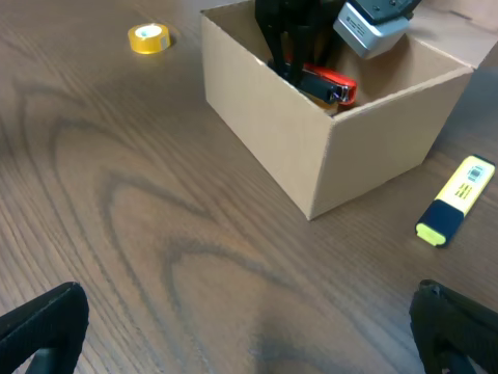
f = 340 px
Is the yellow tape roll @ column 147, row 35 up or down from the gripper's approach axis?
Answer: up
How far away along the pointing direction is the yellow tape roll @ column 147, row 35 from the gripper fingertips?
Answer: 42 cm
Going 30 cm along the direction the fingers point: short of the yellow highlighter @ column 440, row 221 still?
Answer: no
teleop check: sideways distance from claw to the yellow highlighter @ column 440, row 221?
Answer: 15 cm right
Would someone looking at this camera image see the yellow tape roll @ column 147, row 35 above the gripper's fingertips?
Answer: yes
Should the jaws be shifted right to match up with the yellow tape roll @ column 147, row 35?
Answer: no
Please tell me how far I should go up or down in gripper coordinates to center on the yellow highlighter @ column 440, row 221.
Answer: 6 cm down
